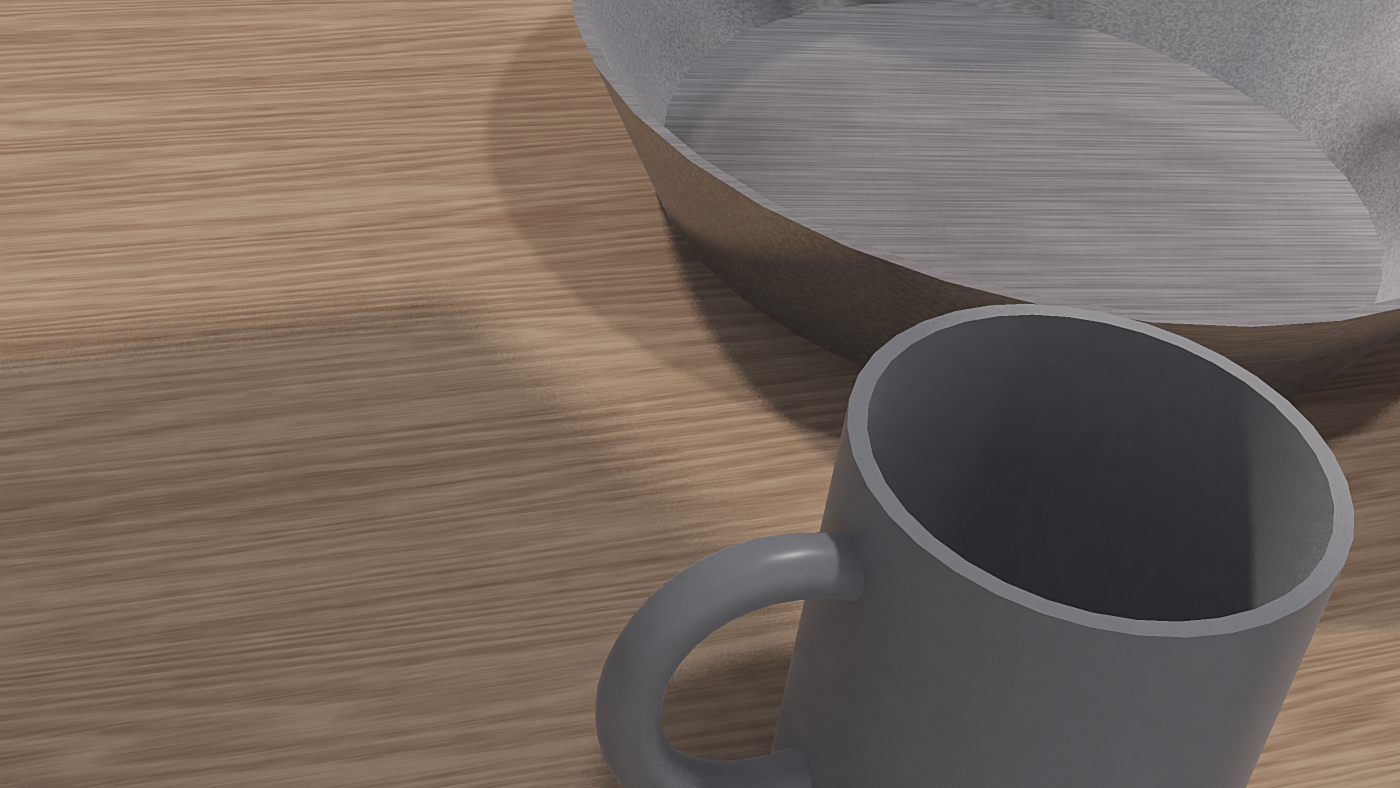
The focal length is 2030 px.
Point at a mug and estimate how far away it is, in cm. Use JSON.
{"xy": [1052, 509], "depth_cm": 35.6}
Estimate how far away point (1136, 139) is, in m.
0.55
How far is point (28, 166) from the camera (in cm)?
47.4
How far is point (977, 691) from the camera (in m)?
0.29
